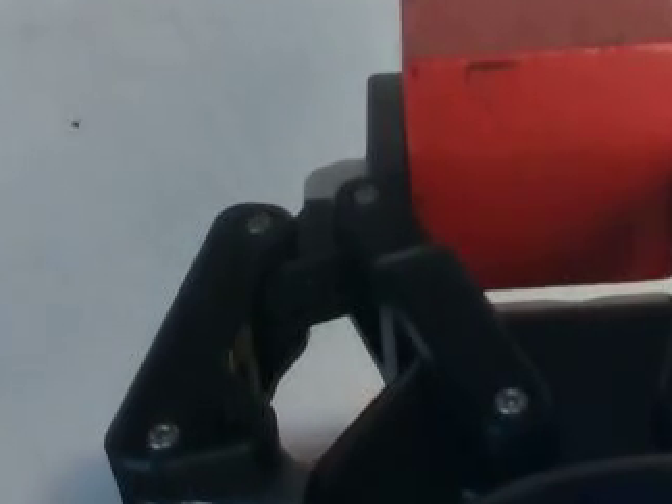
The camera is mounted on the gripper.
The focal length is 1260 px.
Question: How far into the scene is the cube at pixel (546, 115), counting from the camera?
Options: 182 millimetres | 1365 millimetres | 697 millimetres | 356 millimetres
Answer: 182 millimetres

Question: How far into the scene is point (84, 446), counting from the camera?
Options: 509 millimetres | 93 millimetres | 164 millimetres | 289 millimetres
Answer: 509 millimetres

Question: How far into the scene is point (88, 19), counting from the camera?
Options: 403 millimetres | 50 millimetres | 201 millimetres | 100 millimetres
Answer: 403 millimetres

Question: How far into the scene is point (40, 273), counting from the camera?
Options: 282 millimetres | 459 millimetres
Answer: 459 millimetres

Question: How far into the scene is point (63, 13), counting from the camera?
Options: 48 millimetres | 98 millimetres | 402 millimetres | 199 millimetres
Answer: 402 millimetres

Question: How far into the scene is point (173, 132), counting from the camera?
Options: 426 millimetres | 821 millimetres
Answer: 426 millimetres

